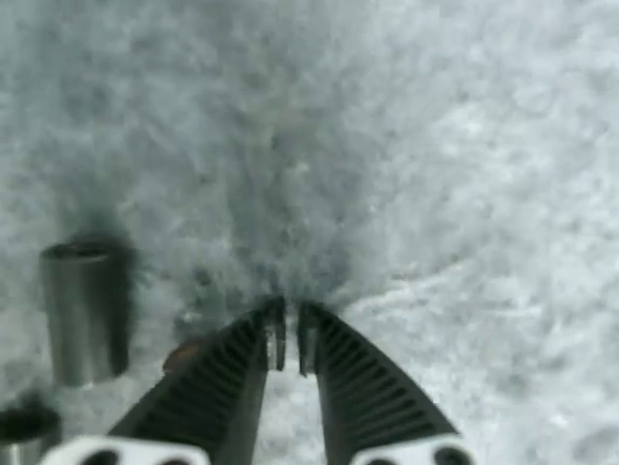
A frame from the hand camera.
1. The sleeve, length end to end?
The object referred to as the sleeve is roughly 1.5 inches long.
